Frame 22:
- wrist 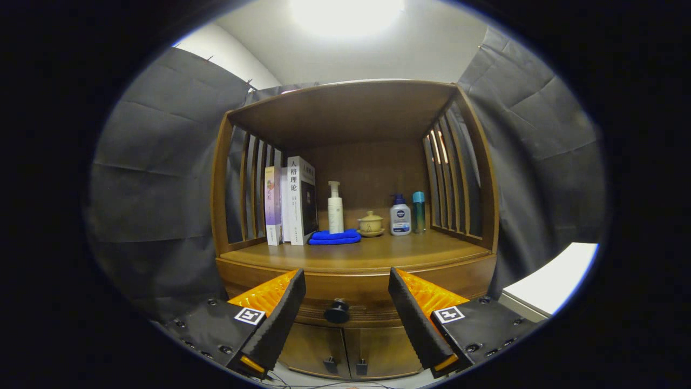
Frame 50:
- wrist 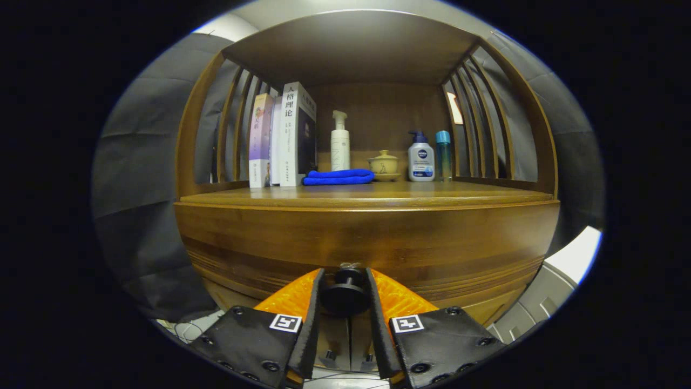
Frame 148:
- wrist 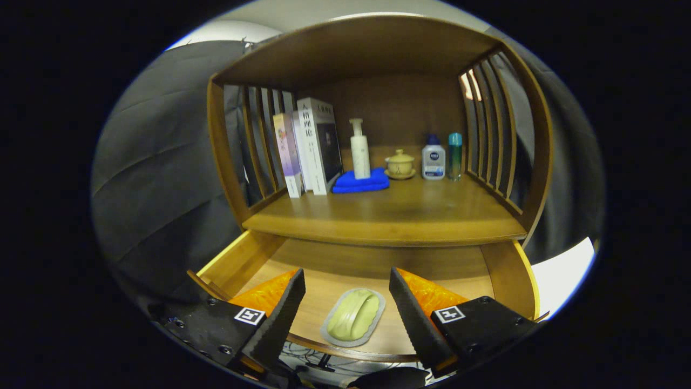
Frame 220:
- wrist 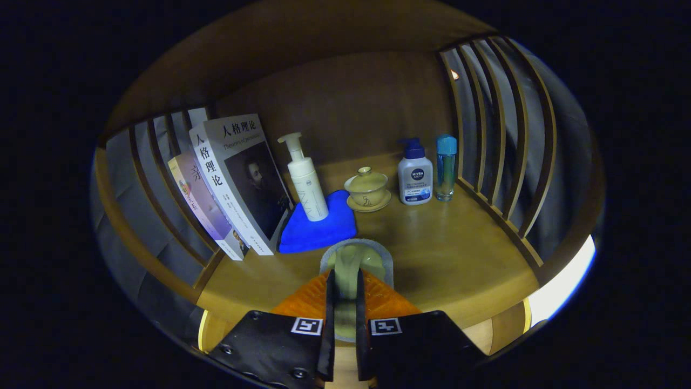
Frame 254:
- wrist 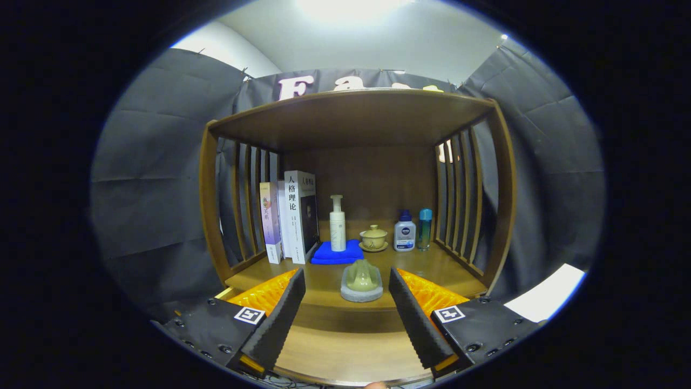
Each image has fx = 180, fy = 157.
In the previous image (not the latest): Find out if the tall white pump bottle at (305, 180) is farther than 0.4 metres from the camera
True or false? false
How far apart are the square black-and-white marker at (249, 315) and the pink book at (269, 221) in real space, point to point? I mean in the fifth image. 0.367 metres
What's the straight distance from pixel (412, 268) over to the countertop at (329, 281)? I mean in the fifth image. 0.193 metres
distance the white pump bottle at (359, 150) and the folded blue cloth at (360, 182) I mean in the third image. 0.098 metres
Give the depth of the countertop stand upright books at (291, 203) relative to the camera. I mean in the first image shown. 0.443 metres
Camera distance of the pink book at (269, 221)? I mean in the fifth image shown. 0.397 metres
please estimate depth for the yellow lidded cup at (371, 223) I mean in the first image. 0.505 metres
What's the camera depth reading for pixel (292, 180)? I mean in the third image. 0.412 metres
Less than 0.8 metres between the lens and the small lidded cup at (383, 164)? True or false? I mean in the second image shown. true
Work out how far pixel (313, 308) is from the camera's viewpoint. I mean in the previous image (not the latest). 0.081 metres
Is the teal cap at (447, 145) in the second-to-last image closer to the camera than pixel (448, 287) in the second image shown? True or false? false
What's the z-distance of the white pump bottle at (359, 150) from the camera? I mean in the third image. 0.429 metres
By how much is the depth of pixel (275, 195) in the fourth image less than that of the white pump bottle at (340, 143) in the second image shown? 0.049 metres
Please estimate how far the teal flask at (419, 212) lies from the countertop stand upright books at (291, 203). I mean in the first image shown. 0.362 metres
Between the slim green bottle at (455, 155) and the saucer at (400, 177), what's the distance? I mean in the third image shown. 0.163 metres
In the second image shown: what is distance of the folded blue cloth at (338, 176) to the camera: 0.335 metres
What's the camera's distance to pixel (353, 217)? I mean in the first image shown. 0.605 metres
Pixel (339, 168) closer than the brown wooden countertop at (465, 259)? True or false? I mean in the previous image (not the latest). false
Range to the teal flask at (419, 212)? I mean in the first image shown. 0.491 metres
